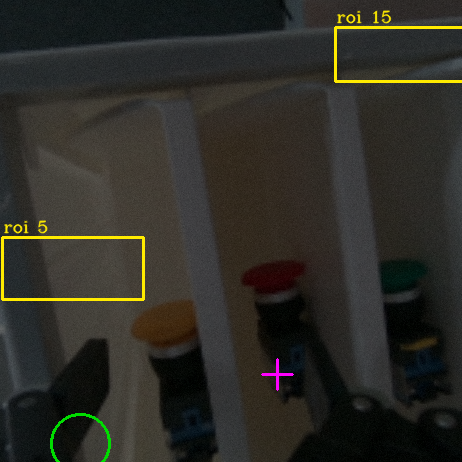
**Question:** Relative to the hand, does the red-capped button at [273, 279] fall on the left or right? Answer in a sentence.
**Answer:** Pretty sure it's right.

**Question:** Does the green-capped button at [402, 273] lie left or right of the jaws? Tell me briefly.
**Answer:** Right, no doubt.

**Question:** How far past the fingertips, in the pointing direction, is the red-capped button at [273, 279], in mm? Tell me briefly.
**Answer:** Around 76 millimetres to go.

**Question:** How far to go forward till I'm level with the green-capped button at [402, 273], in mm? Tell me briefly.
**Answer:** Roughly 73 millimetres ahead of the tips.

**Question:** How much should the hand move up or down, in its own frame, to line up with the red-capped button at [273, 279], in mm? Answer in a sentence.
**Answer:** Shift 18 millimetres up to line up.

